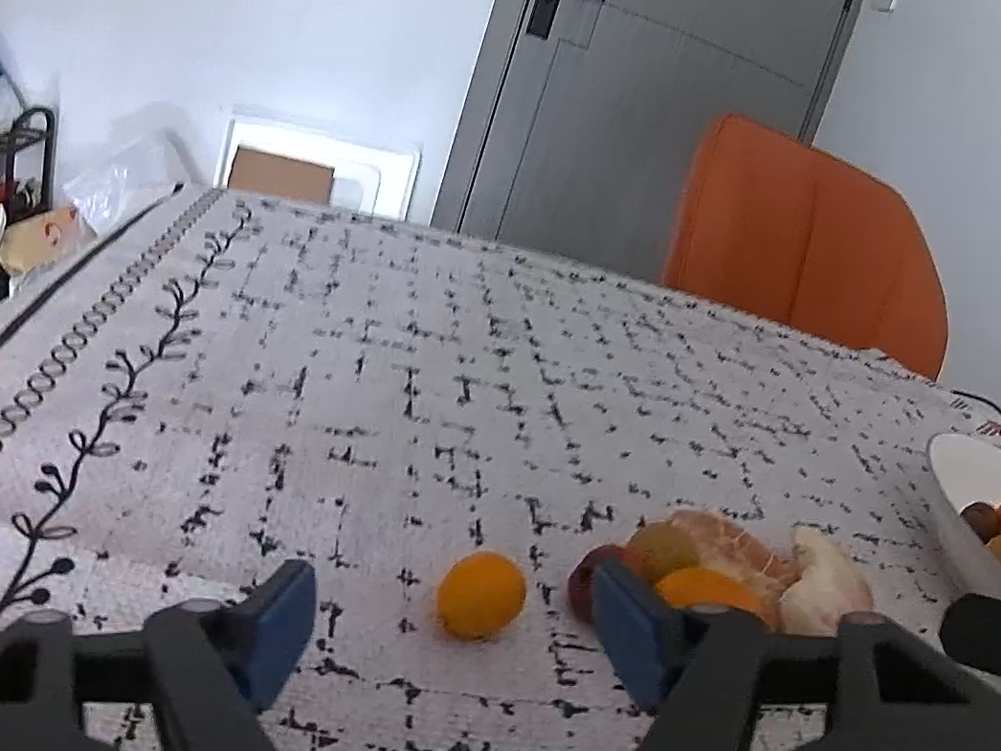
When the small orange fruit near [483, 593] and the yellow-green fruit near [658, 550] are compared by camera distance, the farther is the yellow-green fruit.
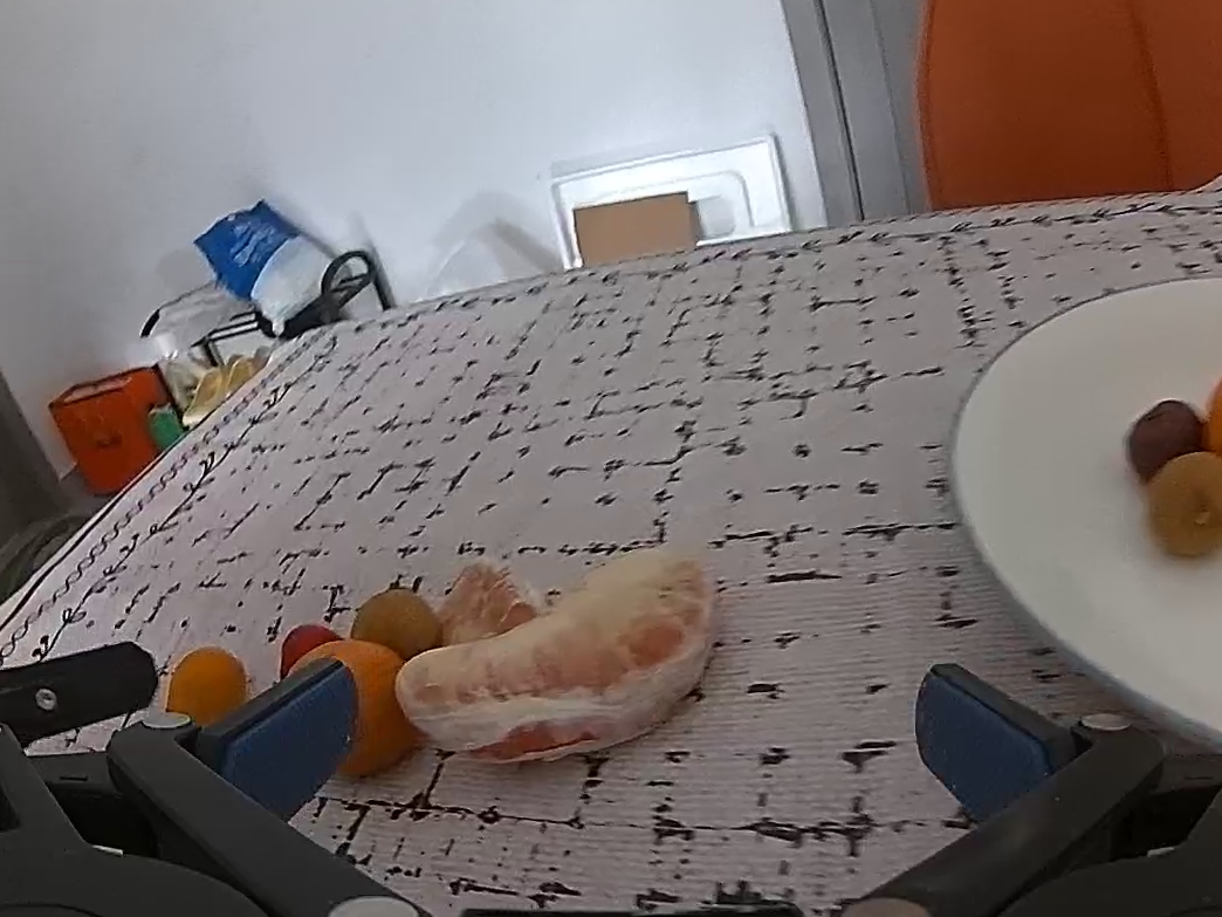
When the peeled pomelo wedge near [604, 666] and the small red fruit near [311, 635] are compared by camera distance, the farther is the small red fruit.
